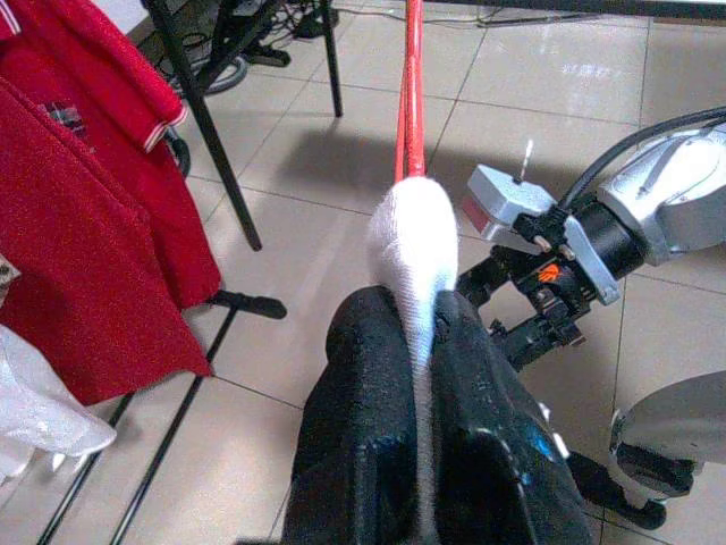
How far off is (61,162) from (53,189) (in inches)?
1.48

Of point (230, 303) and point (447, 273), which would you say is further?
point (230, 303)

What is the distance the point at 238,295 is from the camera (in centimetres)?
111.1

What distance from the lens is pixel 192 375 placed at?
1.048 m

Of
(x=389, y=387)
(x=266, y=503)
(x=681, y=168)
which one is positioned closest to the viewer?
(x=389, y=387)

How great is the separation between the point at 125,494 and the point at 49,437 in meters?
0.300

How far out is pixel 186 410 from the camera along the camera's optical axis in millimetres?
1005

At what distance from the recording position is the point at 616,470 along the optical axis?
24.55 inches

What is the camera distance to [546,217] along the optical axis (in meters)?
0.256

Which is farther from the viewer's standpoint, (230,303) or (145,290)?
(230,303)

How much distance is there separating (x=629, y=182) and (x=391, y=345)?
25.6cm

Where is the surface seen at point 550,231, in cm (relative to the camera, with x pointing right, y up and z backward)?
(10.2, 2.5, -25.6)

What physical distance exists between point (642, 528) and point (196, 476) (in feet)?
2.710

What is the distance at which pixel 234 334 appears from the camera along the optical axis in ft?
3.560

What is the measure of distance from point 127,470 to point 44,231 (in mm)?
593

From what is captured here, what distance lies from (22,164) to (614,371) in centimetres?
104.0

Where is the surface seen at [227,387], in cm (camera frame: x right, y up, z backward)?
(-31.0, -24.6, -101.9)

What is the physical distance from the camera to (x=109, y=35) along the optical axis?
1.788ft

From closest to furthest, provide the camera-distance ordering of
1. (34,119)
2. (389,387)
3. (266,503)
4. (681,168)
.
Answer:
(389,387) → (681,168) → (34,119) → (266,503)

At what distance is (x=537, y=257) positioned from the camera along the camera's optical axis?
0.274 metres

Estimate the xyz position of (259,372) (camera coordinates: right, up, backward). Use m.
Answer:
(-0.241, -0.215, -1.025)

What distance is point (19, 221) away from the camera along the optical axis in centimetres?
56.9

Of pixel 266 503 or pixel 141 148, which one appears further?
pixel 266 503
